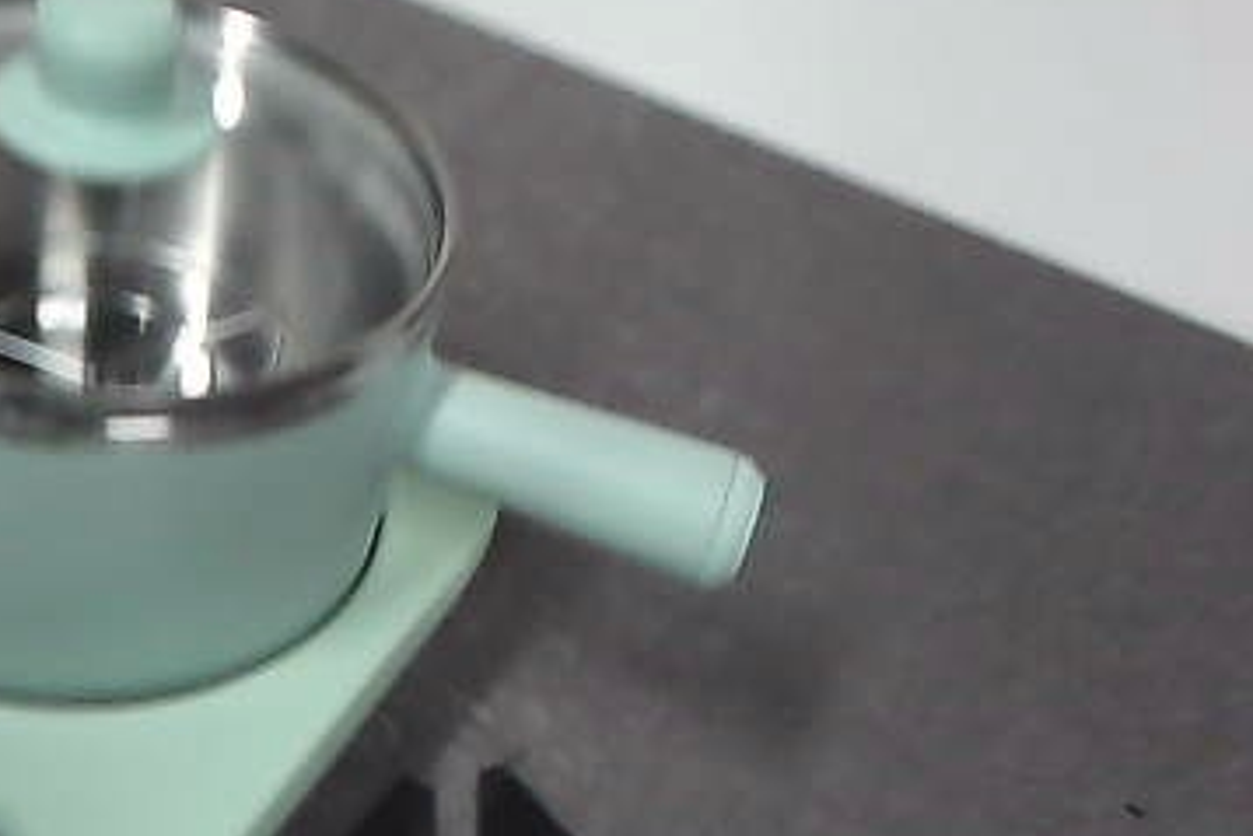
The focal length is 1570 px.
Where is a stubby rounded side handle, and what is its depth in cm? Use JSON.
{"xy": [593, 477], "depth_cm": 35.2}
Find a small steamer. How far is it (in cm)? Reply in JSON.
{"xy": [82, 533], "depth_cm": 31.2}
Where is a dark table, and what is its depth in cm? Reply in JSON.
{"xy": [1118, 771], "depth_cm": 47.6}
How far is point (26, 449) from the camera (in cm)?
29.7
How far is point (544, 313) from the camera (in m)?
0.59
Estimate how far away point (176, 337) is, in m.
0.40
